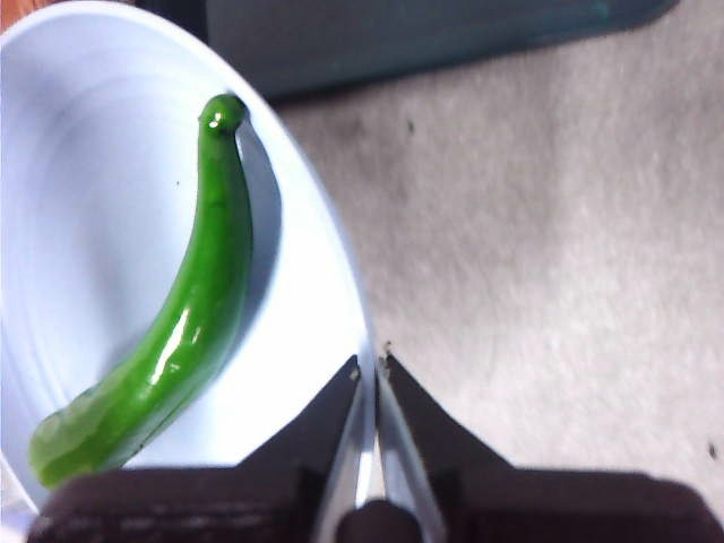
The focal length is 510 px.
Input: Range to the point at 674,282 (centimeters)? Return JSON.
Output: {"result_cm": 18.1}
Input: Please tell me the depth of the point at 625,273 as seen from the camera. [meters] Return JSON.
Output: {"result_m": 0.188}
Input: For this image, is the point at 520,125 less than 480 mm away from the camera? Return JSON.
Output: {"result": true}
